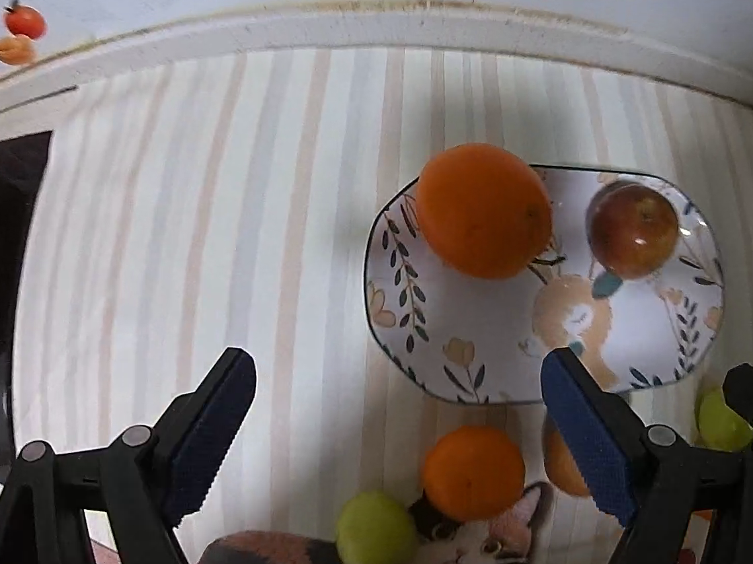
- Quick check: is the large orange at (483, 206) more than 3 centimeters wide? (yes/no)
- Yes.
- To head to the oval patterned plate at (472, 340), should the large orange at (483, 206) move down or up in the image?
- Down.
